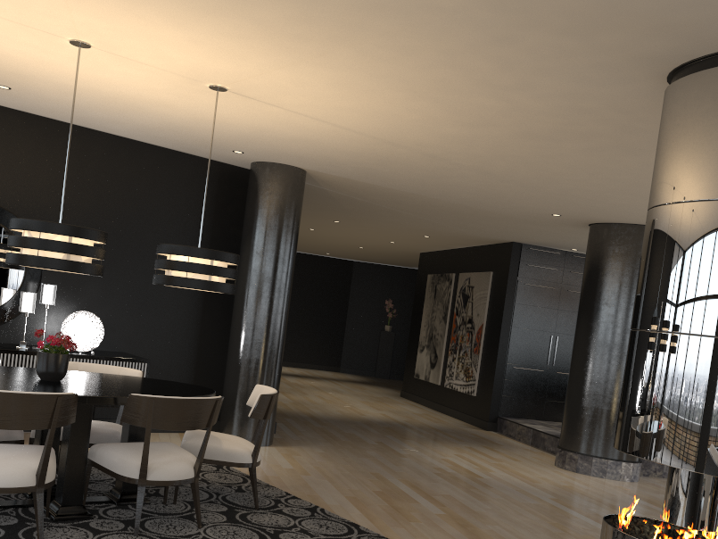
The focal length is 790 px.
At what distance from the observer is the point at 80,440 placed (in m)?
4.45

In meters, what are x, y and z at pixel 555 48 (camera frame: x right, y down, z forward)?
(0.92, -1.03, 3.81)

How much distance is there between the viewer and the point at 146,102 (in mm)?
5943

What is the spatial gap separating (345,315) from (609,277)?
11.1 meters

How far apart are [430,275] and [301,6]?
416 inches

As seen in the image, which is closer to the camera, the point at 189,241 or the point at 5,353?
the point at 5,353

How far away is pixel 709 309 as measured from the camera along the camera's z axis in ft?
11.2

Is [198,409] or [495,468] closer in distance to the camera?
[198,409]

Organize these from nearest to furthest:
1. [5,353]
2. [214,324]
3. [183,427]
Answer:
[183,427] → [5,353] → [214,324]

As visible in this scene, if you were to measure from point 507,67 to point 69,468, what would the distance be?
128 inches

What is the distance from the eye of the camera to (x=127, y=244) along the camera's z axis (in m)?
7.42

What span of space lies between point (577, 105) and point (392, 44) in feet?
4.09

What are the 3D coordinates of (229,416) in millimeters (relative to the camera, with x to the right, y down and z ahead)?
(-1259, 1424, 7558)

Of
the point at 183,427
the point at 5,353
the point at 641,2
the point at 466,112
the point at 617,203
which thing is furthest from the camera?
the point at 617,203

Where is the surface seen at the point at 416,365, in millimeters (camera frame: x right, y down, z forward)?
(1044, 1726, 14083)

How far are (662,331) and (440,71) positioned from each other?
182cm

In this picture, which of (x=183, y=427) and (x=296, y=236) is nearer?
(x=183, y=427)

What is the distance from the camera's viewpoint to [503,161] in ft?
20.7

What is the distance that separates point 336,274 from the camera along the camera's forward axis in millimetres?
19070

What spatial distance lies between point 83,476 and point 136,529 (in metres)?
0.50

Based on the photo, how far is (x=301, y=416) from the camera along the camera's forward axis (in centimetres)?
1016

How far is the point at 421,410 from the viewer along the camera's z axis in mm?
12822

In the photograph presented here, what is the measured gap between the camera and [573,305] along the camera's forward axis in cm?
1155
